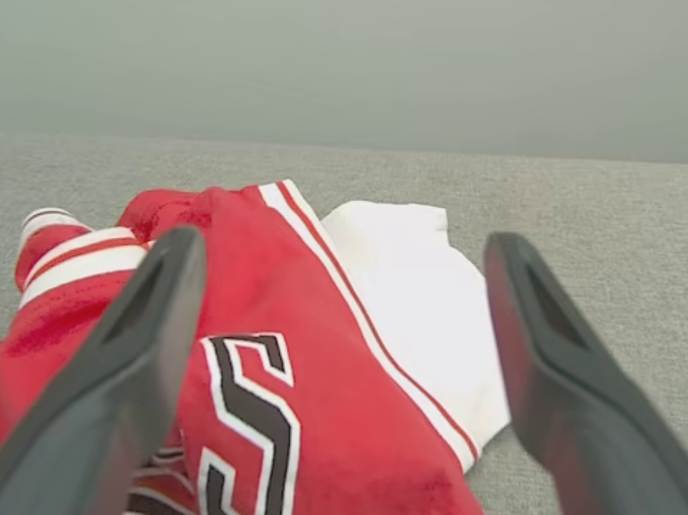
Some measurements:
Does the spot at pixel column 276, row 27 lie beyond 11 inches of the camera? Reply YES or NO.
YES.
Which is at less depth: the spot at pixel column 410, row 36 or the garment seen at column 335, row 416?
The garment seen at column 335, row 416.
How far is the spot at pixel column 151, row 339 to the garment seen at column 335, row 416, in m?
0.102 meters.
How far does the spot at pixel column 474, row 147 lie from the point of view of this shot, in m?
0.705 meters.
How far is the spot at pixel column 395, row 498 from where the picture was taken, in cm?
18.4 centimeters.
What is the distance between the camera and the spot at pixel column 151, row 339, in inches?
3.5 inches.
